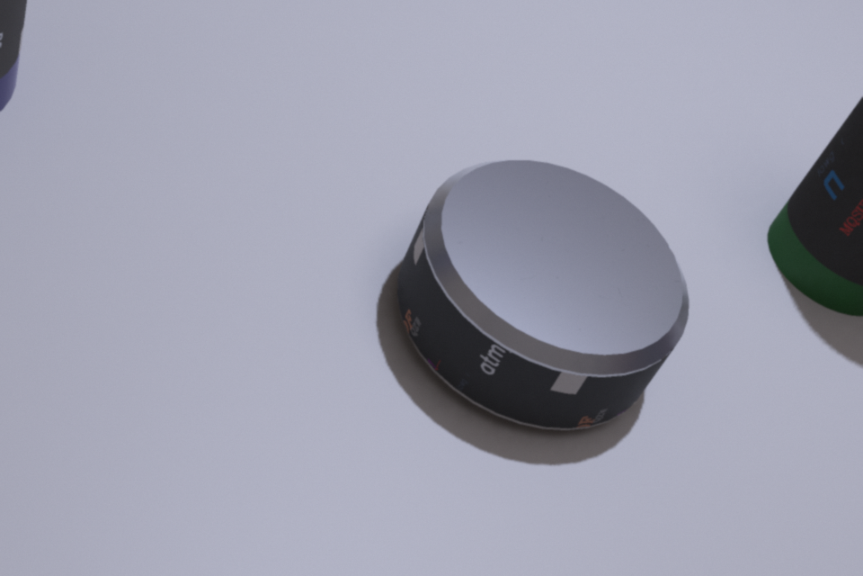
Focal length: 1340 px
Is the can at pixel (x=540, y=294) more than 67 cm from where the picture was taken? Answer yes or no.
no
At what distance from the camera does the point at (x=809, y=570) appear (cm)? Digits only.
39.3
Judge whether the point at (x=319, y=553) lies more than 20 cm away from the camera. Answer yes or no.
yes
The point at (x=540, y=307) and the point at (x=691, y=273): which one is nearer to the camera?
point at (x=540, y=307)
